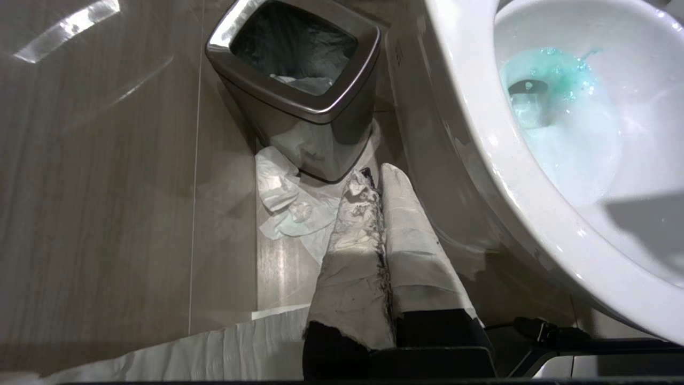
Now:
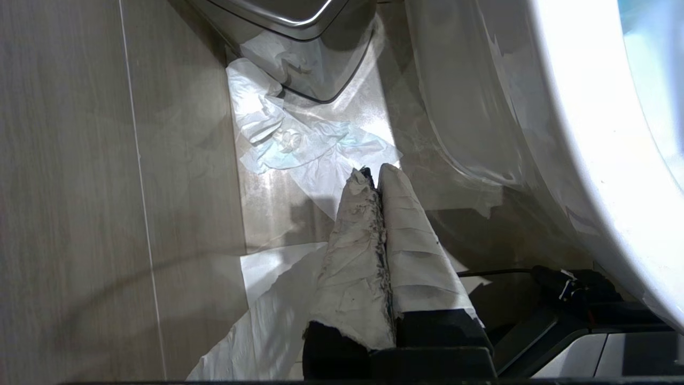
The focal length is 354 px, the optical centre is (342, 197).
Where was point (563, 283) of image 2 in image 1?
[539, 326]
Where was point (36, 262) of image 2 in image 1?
[130, 249]
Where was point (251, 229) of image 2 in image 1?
[264, 289]
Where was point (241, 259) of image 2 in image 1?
[253, 314]
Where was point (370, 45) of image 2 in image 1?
[369, 141]
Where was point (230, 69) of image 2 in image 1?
[258, 156]
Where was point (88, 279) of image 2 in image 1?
[153, 277]
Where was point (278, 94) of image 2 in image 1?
[295, 175]
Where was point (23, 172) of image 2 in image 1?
[134, 188]
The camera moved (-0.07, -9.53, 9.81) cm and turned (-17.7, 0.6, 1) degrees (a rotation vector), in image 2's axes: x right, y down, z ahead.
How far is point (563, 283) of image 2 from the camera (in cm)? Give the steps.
In image 1: (539, 326)
Lens distortion: small
With the camera's turn undone = (539, 326) rotated by (17.7, -0.6, -1) degrees = (524, 208)
Shift in y = 208 - 283 = -75 px
Pixels from centre = 208 - 197 = 11 px
Depth = (focal length × move down - pixels from centre × move ahead) / shift = (354 × (-9.53) - 11 × 9.81) / (-75) = (-3373.62 - 107.91) / (-75) = -3481.53 / (-75) = 46.4 cm
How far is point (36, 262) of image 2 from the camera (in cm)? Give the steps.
In image 1: (130, 249)
Lens distortion: small
With the camera's turn undone = (130, 249) rotated by (17.7, -0.6, -1) degrees = (125, 143)
Shift in y = 143 - 262 = -119 px
Pixels from centre = 143 - 197 = -54 px
Depth = (focal length × move down - pixels from centre × move ahead) / shift = (354 × (-9.53) - (-54) × 9.81) / (-119) = (-3373.62 - (-529.74)) / (-119) = -2843.88 / (-119) = 23.9 cm
